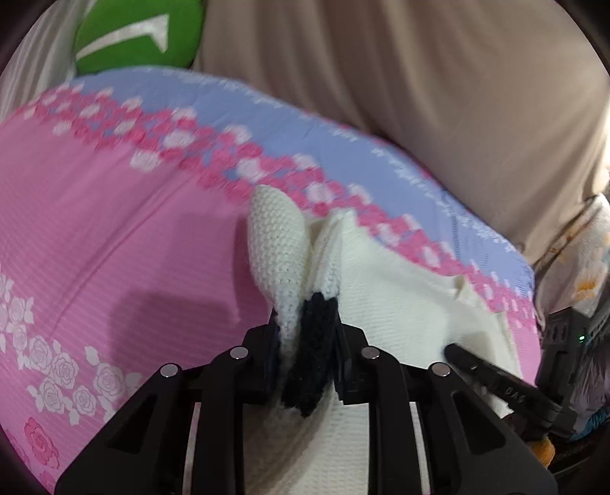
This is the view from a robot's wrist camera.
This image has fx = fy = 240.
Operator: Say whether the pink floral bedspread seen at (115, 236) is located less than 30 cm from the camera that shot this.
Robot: yes
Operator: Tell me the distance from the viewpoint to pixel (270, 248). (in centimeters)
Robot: 12.1 cm
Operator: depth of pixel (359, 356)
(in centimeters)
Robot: 7.6 cm
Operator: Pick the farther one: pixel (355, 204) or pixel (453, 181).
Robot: pixel (453, 181)
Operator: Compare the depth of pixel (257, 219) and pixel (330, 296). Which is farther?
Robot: pixel (257, 219)
